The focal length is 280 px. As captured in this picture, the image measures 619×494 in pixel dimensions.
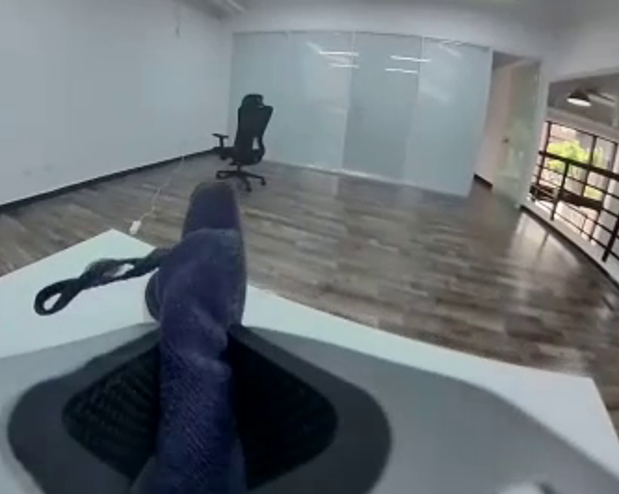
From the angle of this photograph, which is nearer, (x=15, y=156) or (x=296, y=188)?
(x=15, y=156)

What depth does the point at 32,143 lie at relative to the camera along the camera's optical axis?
1.546 metres

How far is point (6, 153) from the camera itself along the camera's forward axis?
133.7 centimetres

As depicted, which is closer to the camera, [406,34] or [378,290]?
[378,290]

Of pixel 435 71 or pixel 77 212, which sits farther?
pixel 435 71

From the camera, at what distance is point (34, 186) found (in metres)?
1.703

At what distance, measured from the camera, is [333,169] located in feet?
14.459

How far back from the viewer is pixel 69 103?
5.750ft

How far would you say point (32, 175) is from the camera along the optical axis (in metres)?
1.649

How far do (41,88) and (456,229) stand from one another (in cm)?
423.9

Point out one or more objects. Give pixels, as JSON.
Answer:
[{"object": "dark blue cloth", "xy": [192, 411]}]

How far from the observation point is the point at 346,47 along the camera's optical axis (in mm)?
3635

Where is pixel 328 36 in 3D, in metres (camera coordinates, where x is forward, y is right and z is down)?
(3.595, 0.486, -3.032)

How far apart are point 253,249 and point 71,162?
208.6 cm

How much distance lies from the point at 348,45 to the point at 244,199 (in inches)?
113.03

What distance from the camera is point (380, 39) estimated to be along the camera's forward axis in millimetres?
3518

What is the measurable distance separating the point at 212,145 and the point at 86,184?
2483 mm

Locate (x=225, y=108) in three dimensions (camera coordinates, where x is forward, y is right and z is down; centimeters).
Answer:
(437.3, -134.6, -241.1)
